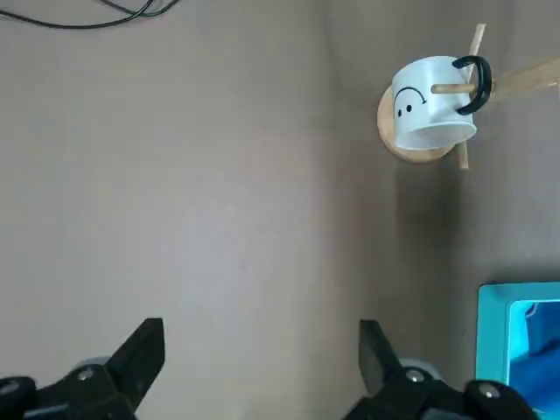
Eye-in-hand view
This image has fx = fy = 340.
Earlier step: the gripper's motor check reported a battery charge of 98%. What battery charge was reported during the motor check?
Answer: The reported battery charge was 98%.
How far does the camera sit from the point at <48, 302>?
Answer: 0.627 m
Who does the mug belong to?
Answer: The photo can't tell me who owns the mug.
What is the distance between the camera and the white mug seen at <433, 114>?
Answer: 0.379 m
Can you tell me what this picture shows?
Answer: A white mug with a simple face drawn on it hangs upside down on a wooden mug stand, with a turquoise container to one side, black gripper parts at the bottom edge and a dark cable in a corner, all over a plain greyish-beige surface.
Q: distance between the point at <146, 31> and the white mug seen at <433, 114>?
Answer: 0.481 m
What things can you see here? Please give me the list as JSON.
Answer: ["white mug with a dark handle", "wooden mug stand", "turquoise container", "blue item inside the container", "black cable", "black gripper parts"]
